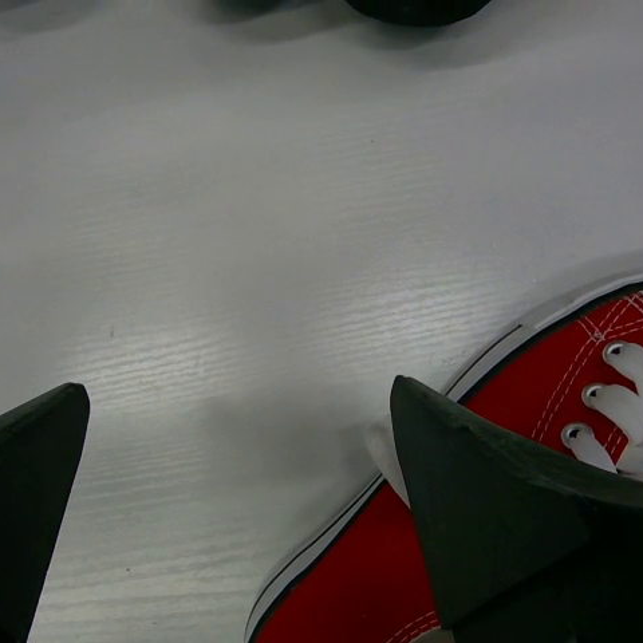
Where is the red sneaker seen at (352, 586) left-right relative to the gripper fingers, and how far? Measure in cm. Right by 3.9 cm.
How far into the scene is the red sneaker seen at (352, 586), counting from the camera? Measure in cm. 18.3 cm.
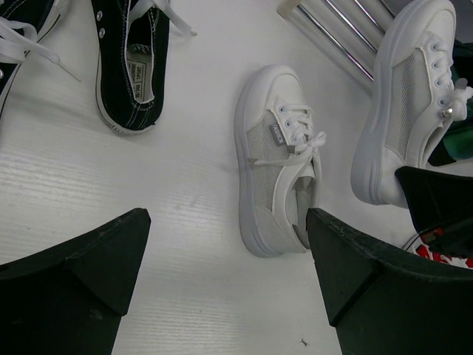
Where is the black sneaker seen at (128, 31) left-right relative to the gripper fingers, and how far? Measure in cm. Left by 9.7 cm.
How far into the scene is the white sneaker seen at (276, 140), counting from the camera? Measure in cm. 32.3 cm.
